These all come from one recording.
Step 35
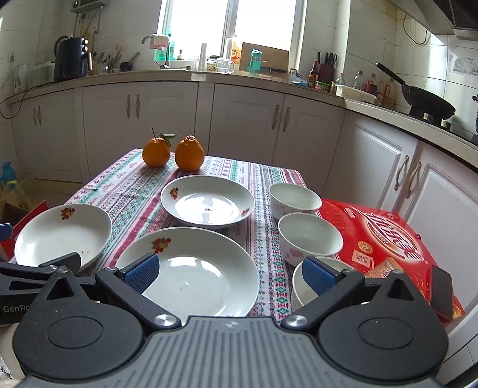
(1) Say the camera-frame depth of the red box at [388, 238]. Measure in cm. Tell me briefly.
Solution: Roughly 45.2 cm from the viewpoint.
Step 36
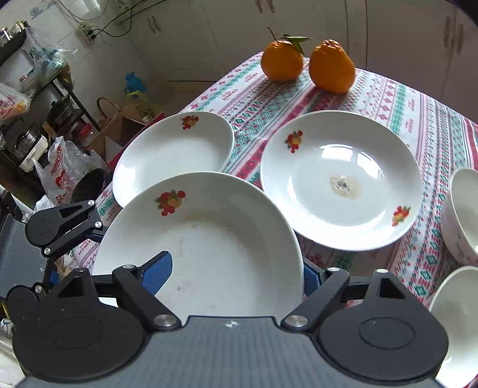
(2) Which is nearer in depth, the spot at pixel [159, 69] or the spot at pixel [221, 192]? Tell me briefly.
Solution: The spot at pixel [221, 192] is the nearer one.
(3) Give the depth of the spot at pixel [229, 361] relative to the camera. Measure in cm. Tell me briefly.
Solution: It's 4.3 cm away.
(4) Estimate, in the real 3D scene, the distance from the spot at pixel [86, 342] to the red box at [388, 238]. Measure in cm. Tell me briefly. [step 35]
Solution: Around 59.8 cm, point to point.
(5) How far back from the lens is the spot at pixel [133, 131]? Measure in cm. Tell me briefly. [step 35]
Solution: 118.4 cm.
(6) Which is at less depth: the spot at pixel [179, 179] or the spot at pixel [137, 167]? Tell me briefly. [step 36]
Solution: The spot at pixel [179, 179] is closer.
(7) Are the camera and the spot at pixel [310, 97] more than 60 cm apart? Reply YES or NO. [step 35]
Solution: YES
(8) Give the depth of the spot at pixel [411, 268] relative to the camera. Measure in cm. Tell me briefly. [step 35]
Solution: Somewhere near 36.4 cm.
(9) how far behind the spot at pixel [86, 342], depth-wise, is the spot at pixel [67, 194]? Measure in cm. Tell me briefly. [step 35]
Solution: by 134.6 cm
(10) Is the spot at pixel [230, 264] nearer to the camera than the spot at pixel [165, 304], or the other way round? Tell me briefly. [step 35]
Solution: The nearer one is the spot at pixel [165, 304].
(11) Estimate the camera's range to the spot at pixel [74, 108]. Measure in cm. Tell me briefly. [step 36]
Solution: Somewhere near 116.2 cm.
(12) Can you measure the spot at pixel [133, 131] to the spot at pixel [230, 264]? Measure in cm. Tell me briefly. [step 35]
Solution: roughly 117.5 cm
